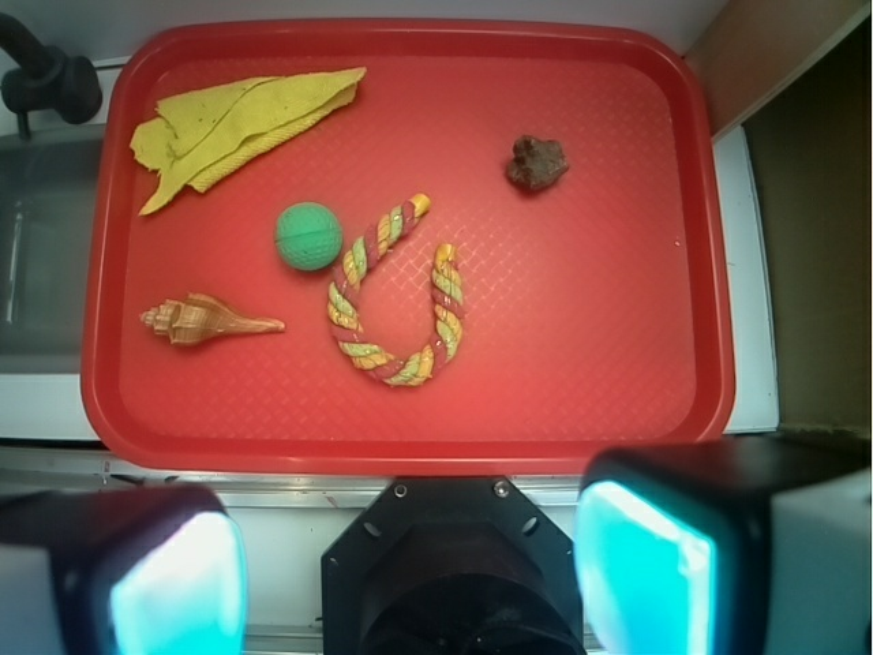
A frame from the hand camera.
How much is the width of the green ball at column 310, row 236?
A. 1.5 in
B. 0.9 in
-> A
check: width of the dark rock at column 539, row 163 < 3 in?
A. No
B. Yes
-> B
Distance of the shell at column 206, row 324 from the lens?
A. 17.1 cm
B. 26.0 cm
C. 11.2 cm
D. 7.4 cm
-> B
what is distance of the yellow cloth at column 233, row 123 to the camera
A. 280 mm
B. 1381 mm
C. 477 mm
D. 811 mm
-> A
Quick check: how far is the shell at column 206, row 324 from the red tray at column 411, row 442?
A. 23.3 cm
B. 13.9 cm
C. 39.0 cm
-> B
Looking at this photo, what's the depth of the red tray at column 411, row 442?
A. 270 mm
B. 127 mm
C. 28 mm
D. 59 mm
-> A
